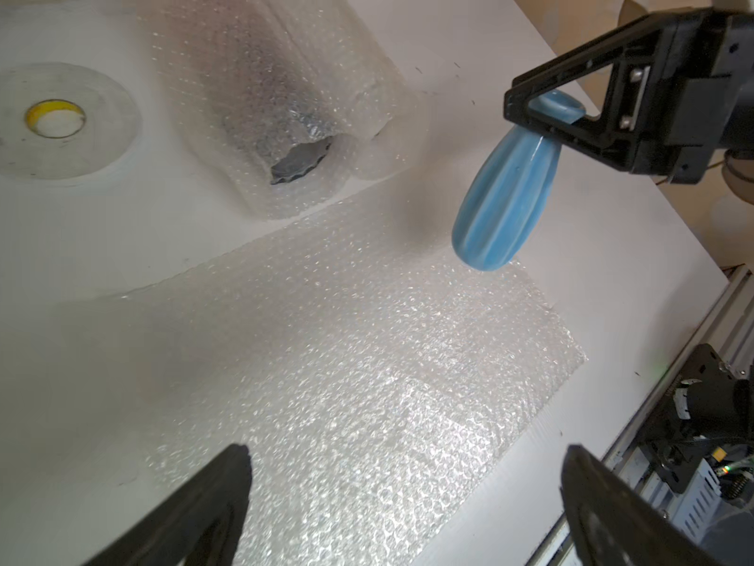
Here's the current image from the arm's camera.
Lining up the fingers on the white tape roll @ 51,120 means moving them 32 centimetres left and 8 centimetres up.
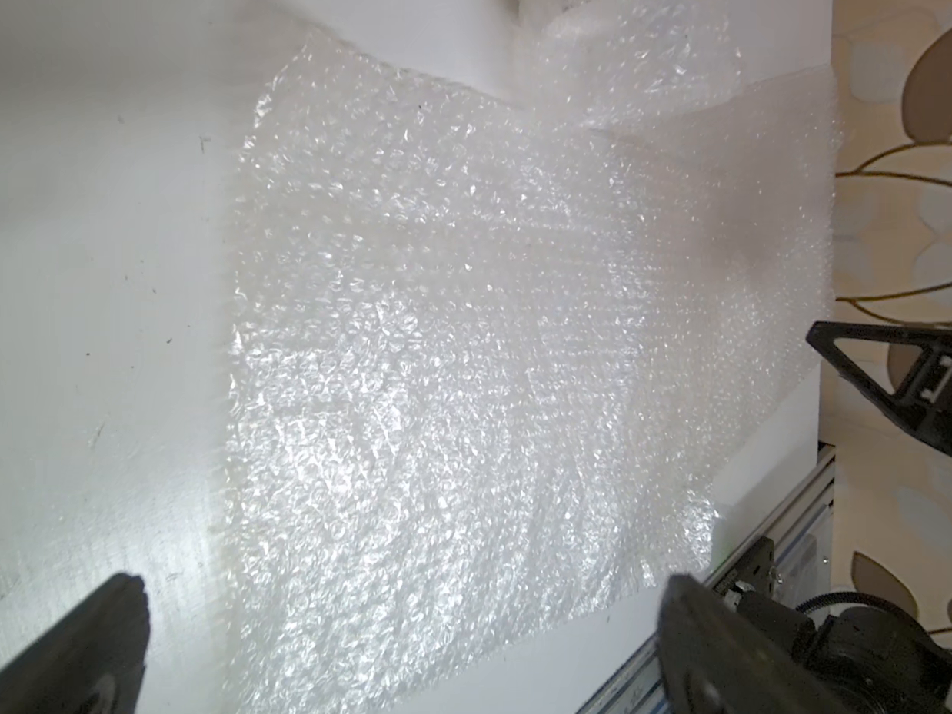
Lining up the fingers on the bubble-wrap tube @ 628,53 means moving them 12 centimetres right and 8 centimetres up.
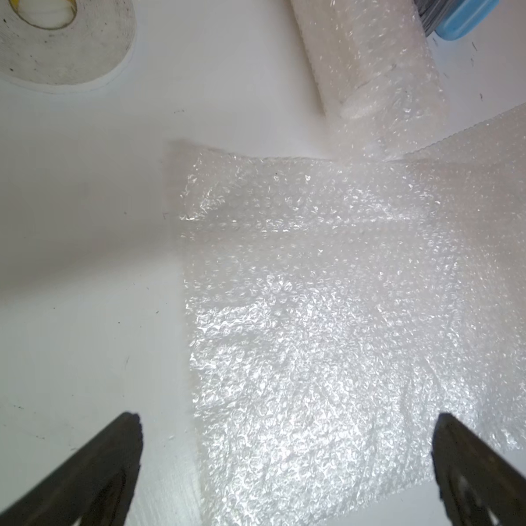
Lining up the fingers on the bubble-wrap tube @ 383,99 means moving them 8 centimetres right and 9 centimetres up.
